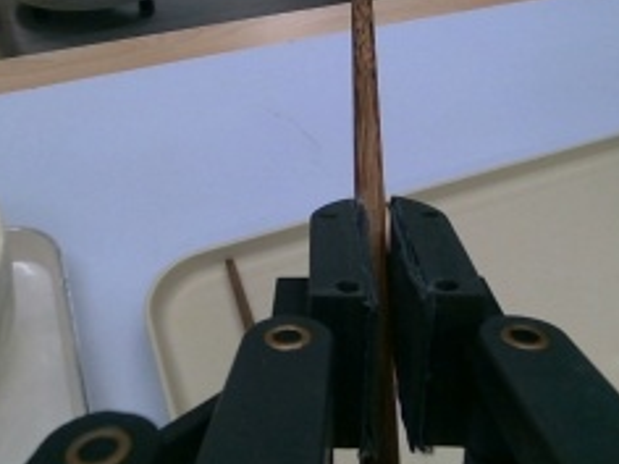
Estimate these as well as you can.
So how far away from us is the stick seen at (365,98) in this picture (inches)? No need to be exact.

5 in

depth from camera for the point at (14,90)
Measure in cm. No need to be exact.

44 cm

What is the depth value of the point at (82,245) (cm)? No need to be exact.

30 cm

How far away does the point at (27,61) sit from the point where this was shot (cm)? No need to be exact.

47 cm

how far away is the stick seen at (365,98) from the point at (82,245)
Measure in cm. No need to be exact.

22 cm

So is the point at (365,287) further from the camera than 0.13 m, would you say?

nope

